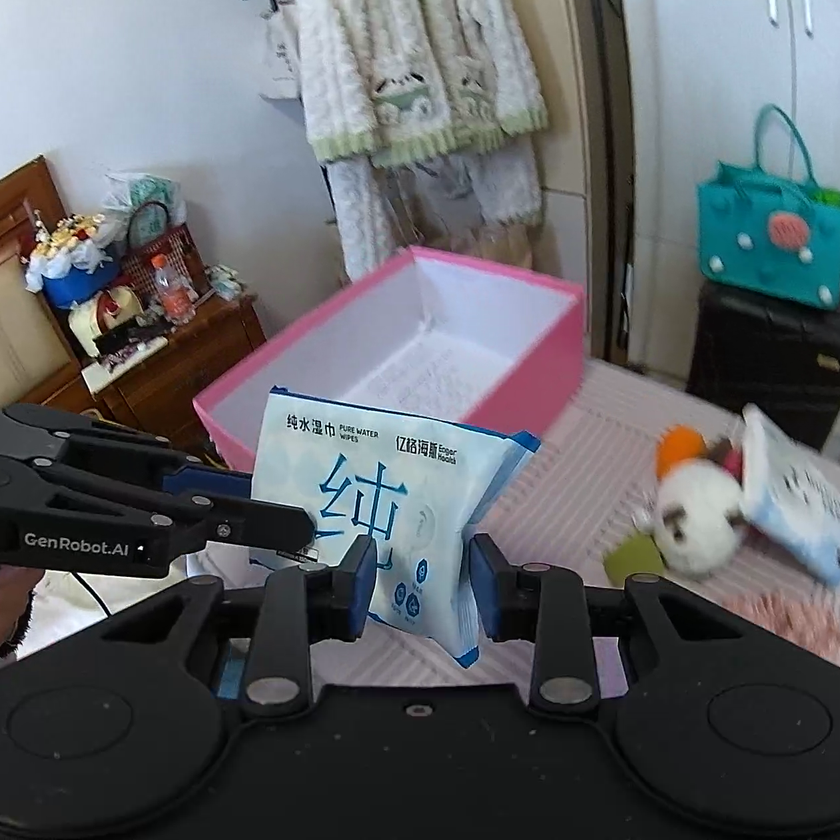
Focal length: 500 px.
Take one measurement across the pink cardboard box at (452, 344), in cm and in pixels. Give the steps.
Actual size: about 31.1 cm
Endpoints: (227, 372), (583, 329)
Size in pixels = sqrt((583 - 227)^2 + (372 - 329)^2) = 359 px
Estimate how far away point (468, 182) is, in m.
1.358
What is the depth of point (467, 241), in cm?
123.0
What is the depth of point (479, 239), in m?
1.204
